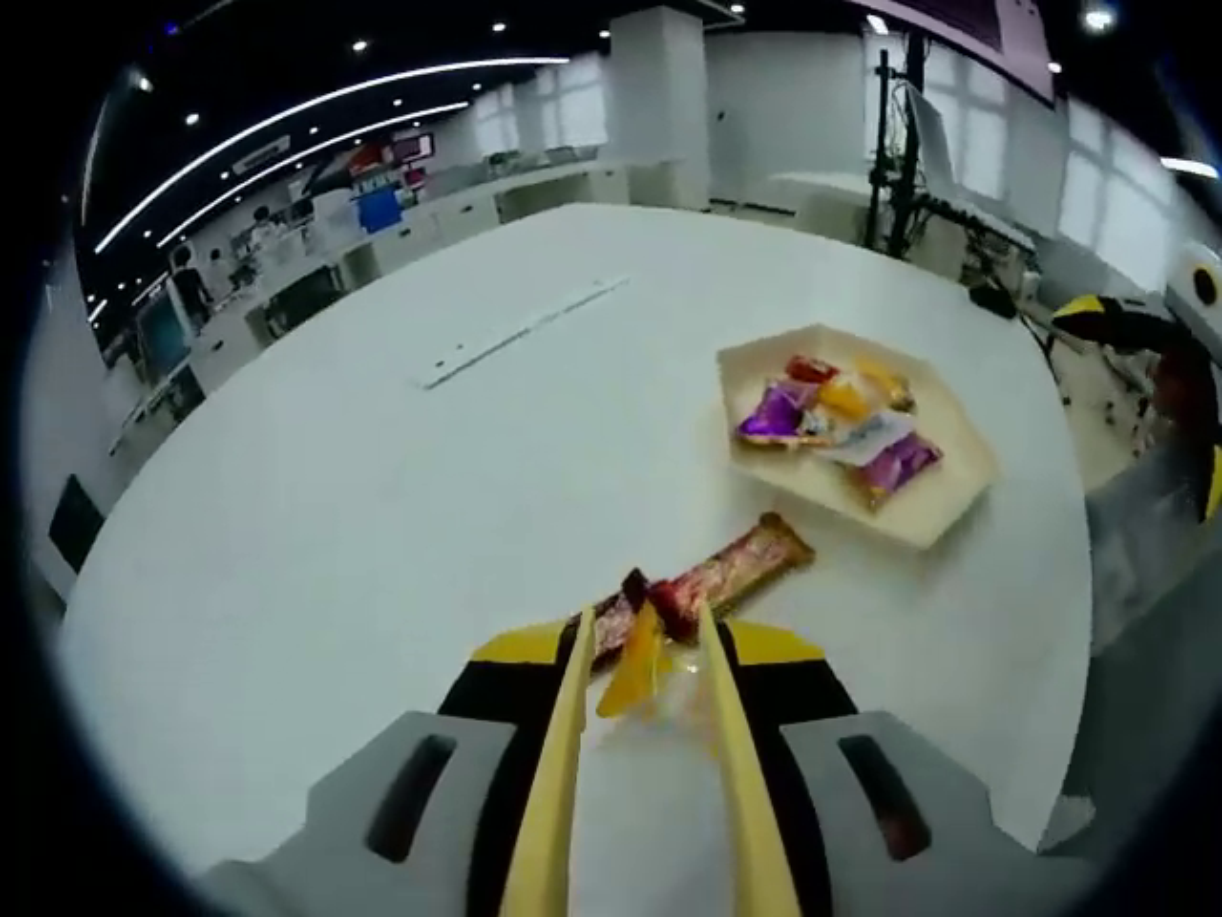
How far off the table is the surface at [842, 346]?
Its height is 23 millimeters.
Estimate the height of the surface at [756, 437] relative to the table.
Its height is 15 millimeters.
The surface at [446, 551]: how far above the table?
Its height is 0 millimeters.
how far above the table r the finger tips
The tips are 63 millimeters up.
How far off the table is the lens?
It's 186 millimeters up.
